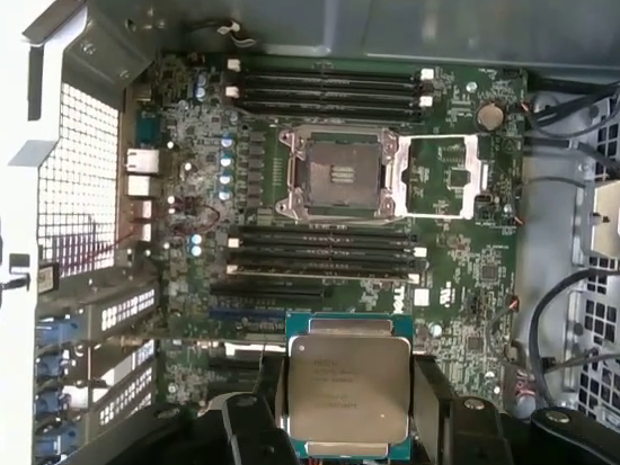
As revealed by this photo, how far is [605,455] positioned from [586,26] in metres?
0.28

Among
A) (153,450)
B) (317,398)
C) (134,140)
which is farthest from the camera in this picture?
(134,140)

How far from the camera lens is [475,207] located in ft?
1.16

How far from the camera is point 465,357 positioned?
0.36 metres

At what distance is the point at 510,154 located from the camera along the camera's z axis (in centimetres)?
35.3

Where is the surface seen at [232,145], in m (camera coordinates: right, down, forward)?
(-0.061, -0.068, 0.352)

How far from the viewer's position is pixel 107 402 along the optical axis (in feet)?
0.91

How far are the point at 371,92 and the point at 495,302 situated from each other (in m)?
0.20

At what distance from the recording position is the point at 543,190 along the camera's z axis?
0.37 metres

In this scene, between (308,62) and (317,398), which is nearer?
(317,398)

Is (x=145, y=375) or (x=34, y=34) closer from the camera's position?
(x=34, y=34)

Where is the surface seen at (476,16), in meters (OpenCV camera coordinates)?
(0.102, -0.132, 0.270)

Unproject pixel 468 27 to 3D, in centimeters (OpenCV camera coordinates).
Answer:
(10.3, -13.4, 28.8)

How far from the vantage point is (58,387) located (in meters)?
0.25

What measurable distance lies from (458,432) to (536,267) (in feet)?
1.03

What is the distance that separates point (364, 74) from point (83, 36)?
20.0 cm

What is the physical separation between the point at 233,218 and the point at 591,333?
11.85 inches

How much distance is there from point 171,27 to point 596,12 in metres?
0.27

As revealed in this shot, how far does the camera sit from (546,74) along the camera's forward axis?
1.174ft

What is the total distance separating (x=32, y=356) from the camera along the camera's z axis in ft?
0.69

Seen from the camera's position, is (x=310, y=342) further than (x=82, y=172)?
No

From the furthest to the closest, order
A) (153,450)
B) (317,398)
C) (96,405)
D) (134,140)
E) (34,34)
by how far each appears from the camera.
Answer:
(134,140), (96,405), (34,34), (317,398), (153,450)

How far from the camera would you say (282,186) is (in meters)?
0.35
